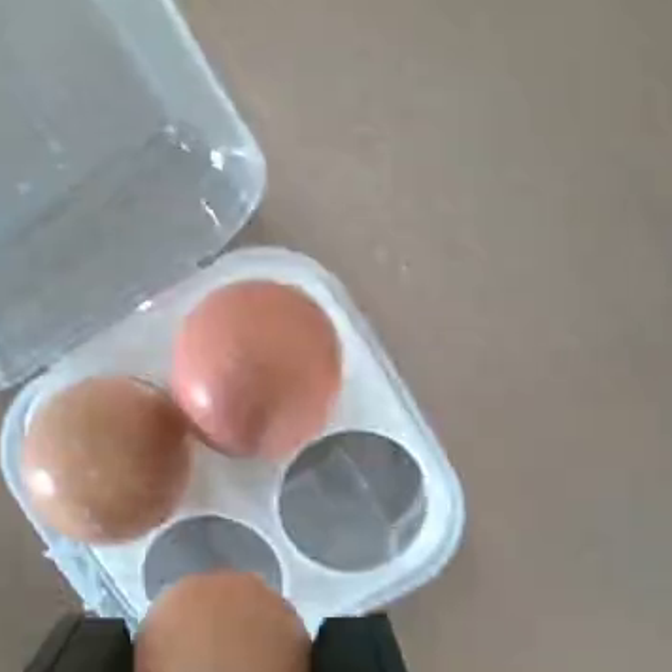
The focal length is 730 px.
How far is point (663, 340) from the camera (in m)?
0.217
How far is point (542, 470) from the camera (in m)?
0.227
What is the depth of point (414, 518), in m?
0.208
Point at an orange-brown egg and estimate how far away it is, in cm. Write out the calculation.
Position in the image: (104, 467)
Edge pixels: (21, 460), (189, 460)
Size in pixels = 189 - 21 = 168 px
True size ≈ 4.1 cm
Distance = focal length * true size / size in pixels = 730 * 4.1 / 168 = 17.8 cm
